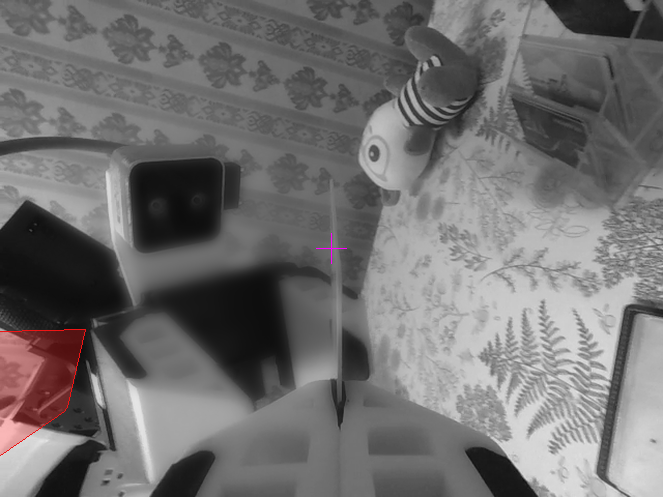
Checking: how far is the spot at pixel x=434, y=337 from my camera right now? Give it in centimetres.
Looks like 44.6 centimetres.
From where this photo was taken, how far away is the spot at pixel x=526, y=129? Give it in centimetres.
Close to 31.1 centimetres.
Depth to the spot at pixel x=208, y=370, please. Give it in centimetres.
13.0 centimetres.
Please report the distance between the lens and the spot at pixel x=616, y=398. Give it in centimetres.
That's 23.4 centimetres.
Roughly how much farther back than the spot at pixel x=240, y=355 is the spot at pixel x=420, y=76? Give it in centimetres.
Depth difference is 24.7 centimetres.
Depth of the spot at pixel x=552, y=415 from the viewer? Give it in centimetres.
Roughly 27.9 centimetres from the viewpoint.
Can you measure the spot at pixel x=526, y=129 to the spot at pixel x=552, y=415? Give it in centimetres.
Approximately 21.1 centimetres.
